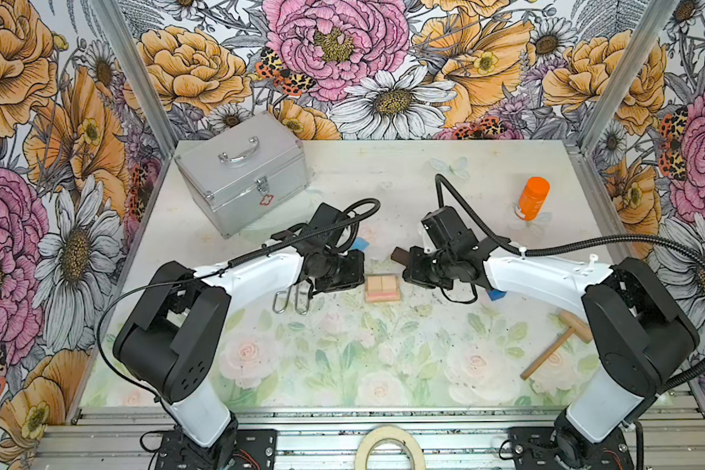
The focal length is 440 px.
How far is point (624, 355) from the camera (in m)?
0.479
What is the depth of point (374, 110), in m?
1.181
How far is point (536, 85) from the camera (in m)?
1.137
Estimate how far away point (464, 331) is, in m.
0.897
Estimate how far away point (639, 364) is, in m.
0.467
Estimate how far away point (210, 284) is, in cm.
50.1
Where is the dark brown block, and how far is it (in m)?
(398, 254), 0.993 m
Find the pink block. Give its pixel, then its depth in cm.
(371, 294), 93.3 cm
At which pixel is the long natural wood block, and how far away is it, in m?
(368, 297), 0.931 m
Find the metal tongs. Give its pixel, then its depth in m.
(303, 290), 0.945 m
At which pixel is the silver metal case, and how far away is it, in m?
(243, 172), 0.957 m
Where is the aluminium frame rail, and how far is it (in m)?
(315, 447), 0.764 m
